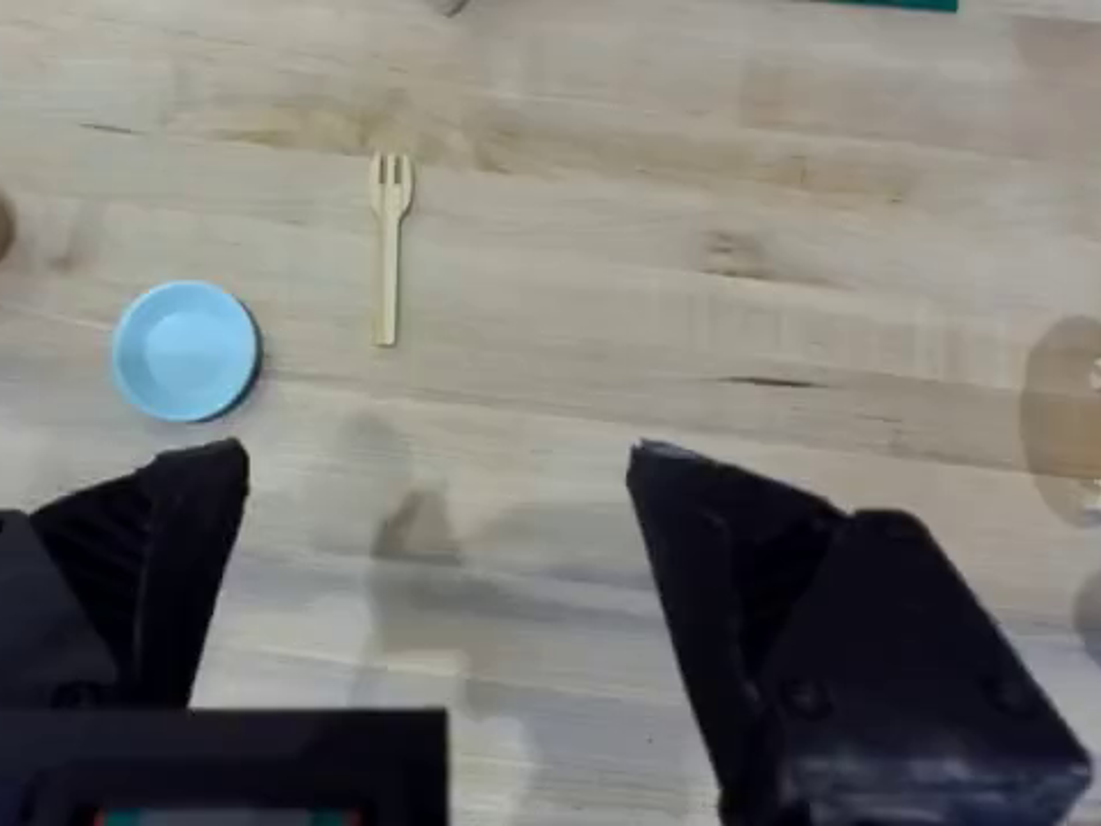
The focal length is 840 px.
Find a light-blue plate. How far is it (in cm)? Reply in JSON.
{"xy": [186, 336], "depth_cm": 46.4}
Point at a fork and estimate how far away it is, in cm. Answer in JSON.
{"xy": [391, 184], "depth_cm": 47.7}
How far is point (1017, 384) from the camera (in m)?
0.461
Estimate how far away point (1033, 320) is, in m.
0.466
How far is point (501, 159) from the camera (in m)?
0.483
